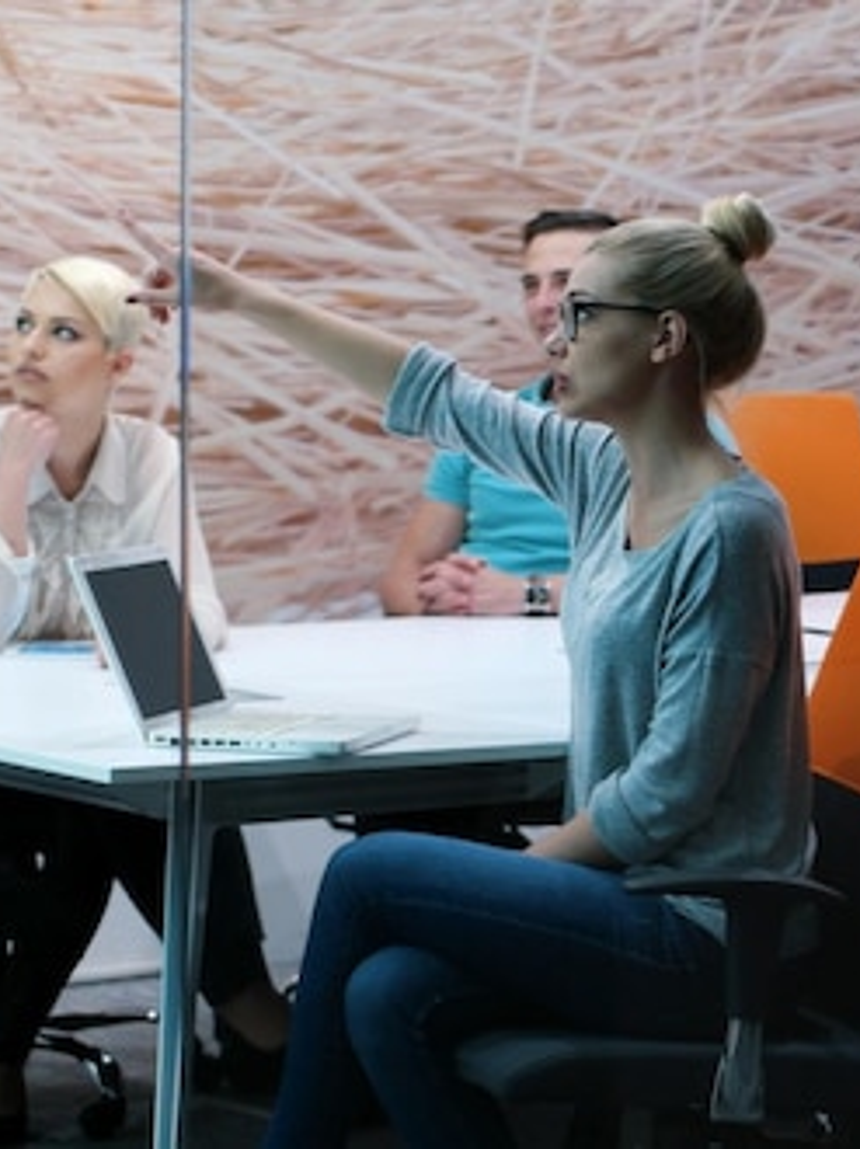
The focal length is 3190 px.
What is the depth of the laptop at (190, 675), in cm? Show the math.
Edges: (73, 559), (364, 752)
Actual size ≈ 38.2 cm
Apparent size = sqrt((364 - 73)^2 + (752 - 559)^2) = 349 px
Distance = focal length * actual size / apparent size = 3190 * 38.2 / 349 = 349.2 cm
